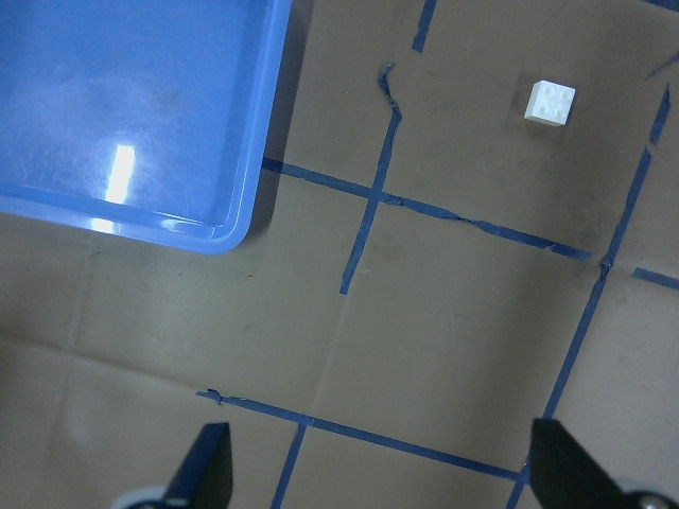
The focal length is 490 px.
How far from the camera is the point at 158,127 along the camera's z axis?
0.455m

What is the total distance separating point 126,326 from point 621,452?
526 mm

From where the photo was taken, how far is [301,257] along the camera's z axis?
47.5cm

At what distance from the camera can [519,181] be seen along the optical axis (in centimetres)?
46.5

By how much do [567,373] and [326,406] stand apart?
247 mm

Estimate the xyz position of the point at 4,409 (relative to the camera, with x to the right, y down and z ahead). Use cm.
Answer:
(-35.1, 16.4, 50.1)

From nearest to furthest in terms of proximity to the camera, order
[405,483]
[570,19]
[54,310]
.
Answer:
[570,19]
[54,310]
[405,483]

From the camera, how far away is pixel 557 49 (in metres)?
0.445

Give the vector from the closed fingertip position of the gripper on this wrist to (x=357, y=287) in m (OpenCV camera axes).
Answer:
(0.000, -0.024, 0.321)

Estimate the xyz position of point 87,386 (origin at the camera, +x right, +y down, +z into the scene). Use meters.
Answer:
(-0.263, 0.138, 0.497)

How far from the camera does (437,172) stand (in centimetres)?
46.3

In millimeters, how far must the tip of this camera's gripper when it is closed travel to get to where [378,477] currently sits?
397

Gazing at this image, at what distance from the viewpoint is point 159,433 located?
1.660ft

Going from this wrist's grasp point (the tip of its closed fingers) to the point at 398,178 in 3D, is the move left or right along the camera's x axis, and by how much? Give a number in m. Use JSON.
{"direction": "right", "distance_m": 0.039}

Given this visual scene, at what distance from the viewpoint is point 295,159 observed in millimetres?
460

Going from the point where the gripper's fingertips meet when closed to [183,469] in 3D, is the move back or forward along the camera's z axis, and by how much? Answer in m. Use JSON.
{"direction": "back", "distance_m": 0.041}

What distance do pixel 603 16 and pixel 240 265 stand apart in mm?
406

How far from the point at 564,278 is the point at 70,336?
1.619 ft

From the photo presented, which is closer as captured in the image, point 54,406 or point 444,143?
point 444,143

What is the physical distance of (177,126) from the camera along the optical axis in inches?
17.93

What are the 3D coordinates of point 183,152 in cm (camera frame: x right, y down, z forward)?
(-15.3, -9.3, 45.9)

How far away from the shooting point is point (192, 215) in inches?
18.45

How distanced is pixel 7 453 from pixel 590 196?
645mm

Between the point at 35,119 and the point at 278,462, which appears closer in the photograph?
the point at 35,119

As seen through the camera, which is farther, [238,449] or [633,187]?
[238,449]

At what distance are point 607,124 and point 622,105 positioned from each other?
0.85 inches

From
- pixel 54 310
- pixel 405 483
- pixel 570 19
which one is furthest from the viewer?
pixel 405 483
